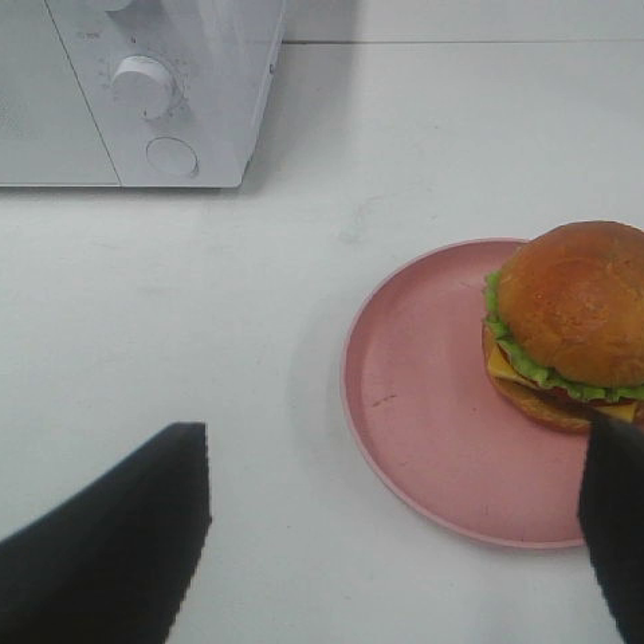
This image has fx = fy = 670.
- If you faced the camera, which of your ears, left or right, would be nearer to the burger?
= left
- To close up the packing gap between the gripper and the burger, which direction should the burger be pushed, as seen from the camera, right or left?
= left
